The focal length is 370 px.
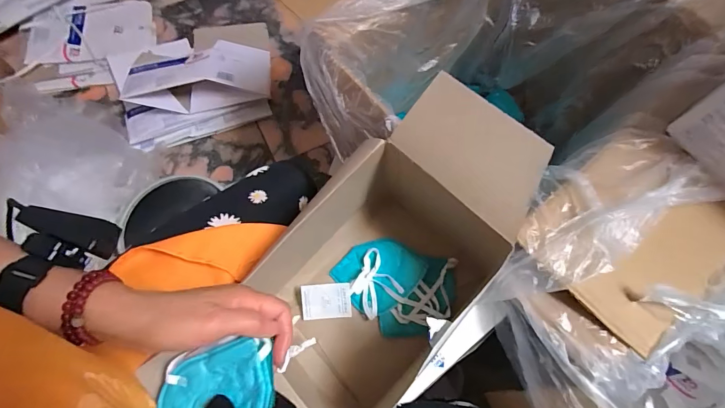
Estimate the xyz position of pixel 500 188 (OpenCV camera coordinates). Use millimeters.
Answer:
(143, -16, 381)

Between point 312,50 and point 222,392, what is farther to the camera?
point 312,50

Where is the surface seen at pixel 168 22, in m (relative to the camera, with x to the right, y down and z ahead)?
(-0.658, -0.617, 1.246)

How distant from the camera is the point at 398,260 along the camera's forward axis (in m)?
0.55

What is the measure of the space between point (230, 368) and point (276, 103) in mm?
973

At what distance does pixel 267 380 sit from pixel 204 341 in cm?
6.2

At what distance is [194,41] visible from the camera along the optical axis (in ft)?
4.02

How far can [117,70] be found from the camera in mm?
1158

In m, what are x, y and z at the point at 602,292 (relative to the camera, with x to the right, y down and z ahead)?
(0.300, 0.110, 0.457)

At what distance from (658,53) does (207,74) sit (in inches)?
41.24

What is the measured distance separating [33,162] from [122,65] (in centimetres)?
59.6

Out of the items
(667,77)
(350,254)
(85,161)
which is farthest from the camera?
(85,161)

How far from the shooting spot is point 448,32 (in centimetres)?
78.3

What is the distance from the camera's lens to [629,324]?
1.440 feet

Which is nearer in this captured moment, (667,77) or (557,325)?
(557,325)

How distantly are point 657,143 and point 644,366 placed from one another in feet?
1.02

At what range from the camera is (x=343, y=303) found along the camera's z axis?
52.4 cm

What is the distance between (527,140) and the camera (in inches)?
14.55

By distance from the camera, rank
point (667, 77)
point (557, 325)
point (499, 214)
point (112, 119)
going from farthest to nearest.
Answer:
point (112, 119)
point (667, 77)
point (557, 325)
point (499, 214)

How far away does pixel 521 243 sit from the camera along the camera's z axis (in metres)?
0.48

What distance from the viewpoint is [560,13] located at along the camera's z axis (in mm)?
759

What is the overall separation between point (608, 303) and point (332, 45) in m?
0.54

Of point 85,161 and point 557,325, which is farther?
point 85,161
